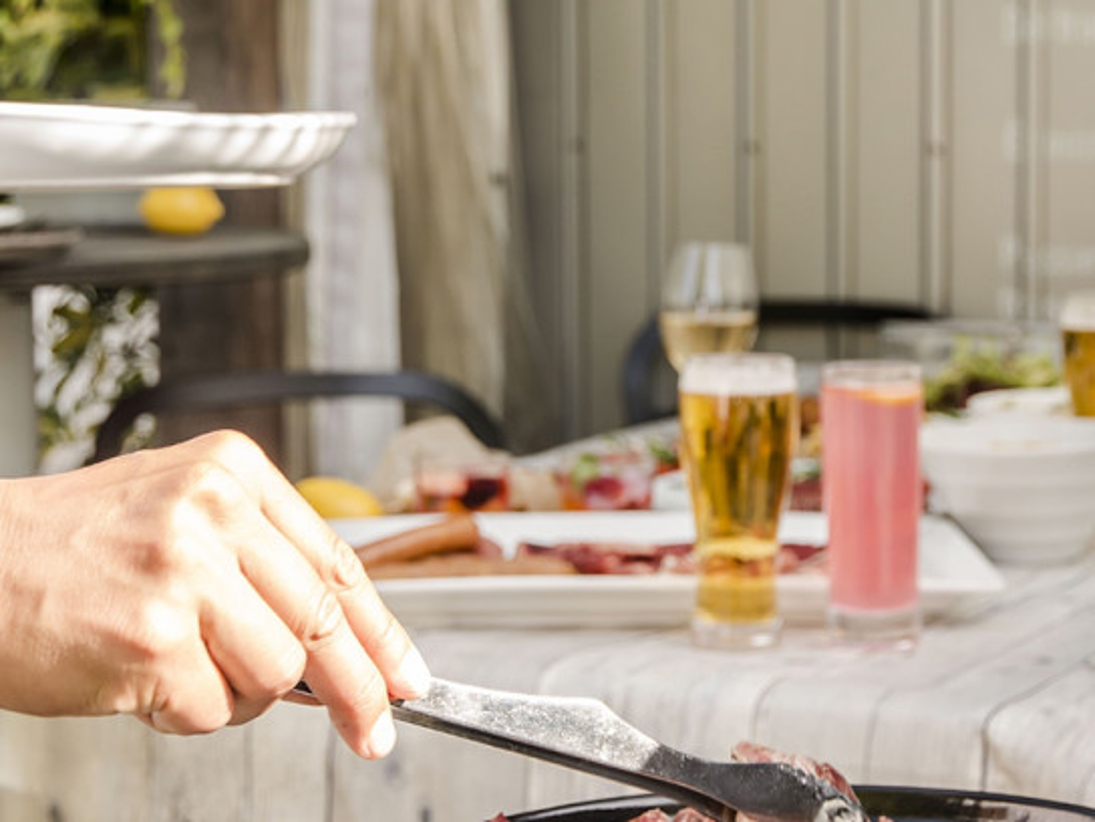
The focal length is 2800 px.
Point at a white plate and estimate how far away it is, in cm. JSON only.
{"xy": [649, 597], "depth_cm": 152.6}
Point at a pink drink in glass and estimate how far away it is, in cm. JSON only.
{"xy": [872, 496], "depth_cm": 147.2}
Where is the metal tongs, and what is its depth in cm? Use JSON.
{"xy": [629, 756], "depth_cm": 108.2}
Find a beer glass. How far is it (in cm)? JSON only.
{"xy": [737, 488], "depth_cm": 146.2}
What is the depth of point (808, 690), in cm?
139.5
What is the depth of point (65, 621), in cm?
97.7
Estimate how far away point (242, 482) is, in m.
0.99
